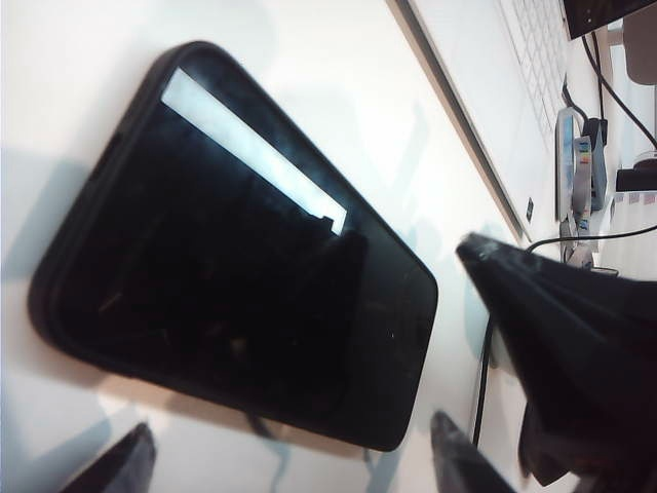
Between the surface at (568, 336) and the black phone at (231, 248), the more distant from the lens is the surface at (568, 336).
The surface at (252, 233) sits 12.6cm from the camera.
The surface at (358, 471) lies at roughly 19.6cm from the camera.
